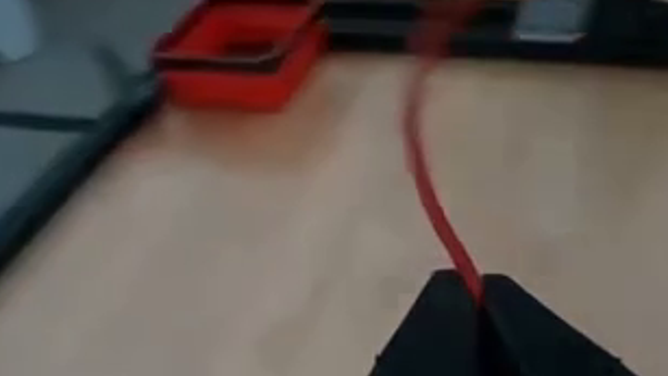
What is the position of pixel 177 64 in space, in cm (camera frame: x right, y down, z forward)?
(-11.7, -9.5, 55.5)

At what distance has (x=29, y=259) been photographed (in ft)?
1.58

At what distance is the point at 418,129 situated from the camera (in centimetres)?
51.6

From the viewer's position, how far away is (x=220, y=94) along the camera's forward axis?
0.56 meters

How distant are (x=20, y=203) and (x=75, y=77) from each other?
6.337ft

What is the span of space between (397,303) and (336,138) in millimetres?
169

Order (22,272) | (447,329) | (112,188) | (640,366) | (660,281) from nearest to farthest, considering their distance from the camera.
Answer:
1. (447,329)
2. (640,366)
3. (660,281)
4. (22,272)
5. (112,188)

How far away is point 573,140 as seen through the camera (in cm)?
47.5

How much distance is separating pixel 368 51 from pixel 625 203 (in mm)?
274

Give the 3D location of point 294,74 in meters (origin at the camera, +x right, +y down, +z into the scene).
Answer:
(-0.029, -0.090, 0.566)

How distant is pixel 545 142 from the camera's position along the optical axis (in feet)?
1.57

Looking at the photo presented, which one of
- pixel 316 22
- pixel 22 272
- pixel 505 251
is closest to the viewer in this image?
pixel 505 251

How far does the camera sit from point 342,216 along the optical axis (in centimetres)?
46.0

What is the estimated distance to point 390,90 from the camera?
0.56 m

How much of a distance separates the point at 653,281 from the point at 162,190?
0.33 meters

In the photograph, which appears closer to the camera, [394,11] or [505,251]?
[505,251]

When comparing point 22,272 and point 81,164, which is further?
point 81,164

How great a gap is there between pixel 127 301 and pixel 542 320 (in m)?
0.39

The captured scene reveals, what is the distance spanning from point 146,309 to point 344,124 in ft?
0.65

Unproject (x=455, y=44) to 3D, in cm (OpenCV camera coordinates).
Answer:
(10.2, -11.9, 57.6)

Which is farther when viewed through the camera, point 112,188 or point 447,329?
point 112,188

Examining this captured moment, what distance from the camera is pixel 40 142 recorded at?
2047 mm

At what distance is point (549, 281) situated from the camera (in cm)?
38.6
